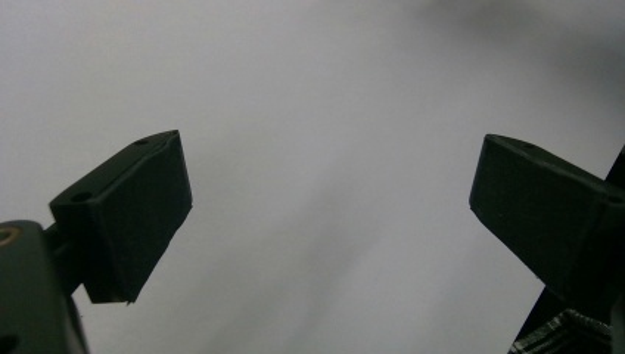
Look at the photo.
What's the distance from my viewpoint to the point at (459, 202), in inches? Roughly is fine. 8 in
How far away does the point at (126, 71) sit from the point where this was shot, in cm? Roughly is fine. 23 cm
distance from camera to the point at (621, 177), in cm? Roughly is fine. 22 cm
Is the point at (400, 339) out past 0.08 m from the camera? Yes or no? yes
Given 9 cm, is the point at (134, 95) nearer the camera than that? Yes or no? no
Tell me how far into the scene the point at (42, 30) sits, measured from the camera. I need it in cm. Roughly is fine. 25 cm
